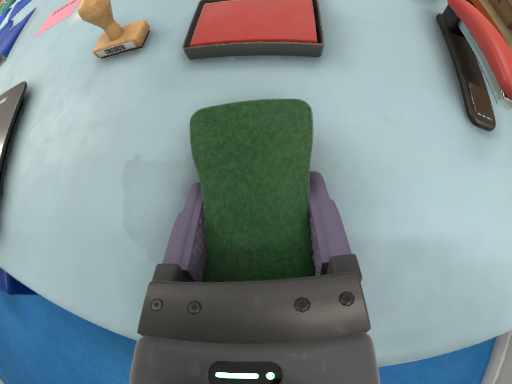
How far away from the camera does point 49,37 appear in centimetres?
23.4

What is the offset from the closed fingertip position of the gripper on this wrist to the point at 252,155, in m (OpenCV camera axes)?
(-0.002, -0.015, -0.019)

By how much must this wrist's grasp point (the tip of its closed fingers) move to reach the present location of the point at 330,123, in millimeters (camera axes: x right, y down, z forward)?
(50, -44, 19)

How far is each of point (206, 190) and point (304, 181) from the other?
1.82 inches

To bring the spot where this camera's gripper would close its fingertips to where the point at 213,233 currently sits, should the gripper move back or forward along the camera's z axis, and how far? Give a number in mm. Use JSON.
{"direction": "back", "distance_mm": 23}

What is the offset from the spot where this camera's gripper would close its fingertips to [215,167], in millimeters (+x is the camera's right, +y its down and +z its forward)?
(-20, -10, -18)

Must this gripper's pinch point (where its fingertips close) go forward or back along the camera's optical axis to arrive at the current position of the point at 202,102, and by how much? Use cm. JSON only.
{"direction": "forward", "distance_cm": 3.2}

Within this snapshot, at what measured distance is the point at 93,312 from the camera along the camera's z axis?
0.143 meters

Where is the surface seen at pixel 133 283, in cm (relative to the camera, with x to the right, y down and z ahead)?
(-8.7, 6.5, 14.4)

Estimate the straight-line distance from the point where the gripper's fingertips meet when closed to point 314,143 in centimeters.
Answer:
5.1

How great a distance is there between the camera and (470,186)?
0.424 feet

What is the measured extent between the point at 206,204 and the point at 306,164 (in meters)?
0.051

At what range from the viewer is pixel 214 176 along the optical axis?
11.2 centimetres

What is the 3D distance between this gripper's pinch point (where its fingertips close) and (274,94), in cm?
7.3

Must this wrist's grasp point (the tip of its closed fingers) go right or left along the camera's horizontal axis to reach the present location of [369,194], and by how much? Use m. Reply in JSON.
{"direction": "right", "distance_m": 0.072}

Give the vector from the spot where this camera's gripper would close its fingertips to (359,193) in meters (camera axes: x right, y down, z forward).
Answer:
(0.065, 0.003, 0.009)

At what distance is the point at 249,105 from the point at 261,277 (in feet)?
0.279

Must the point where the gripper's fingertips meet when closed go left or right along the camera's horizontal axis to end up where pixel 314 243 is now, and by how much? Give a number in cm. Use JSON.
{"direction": "right", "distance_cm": 2.5}

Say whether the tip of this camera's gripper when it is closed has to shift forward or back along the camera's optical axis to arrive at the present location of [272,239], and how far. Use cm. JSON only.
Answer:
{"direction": "back", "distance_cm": 2.6}

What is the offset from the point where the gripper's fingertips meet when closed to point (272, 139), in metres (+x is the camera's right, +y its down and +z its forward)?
(0.008, -0.023, -0.018)
